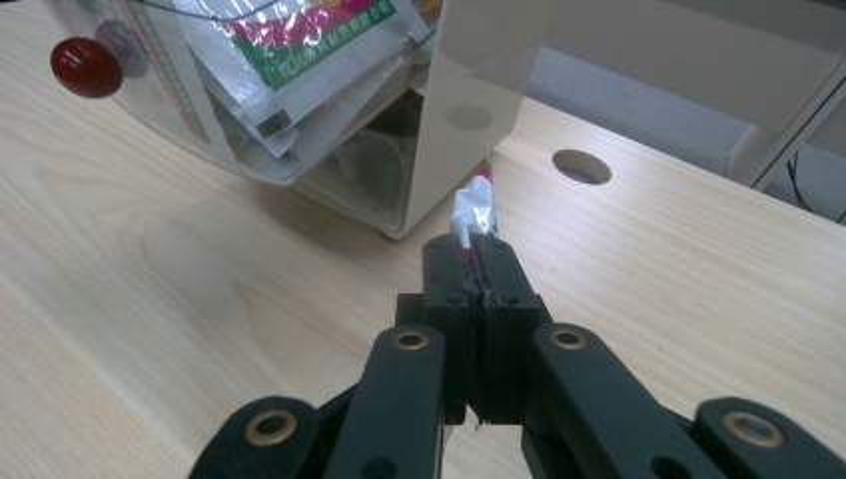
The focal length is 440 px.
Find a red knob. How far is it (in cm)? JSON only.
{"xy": [86, 68], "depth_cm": 12.7}
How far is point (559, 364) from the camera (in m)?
0.064
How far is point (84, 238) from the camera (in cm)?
23.2
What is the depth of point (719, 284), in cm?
27.7
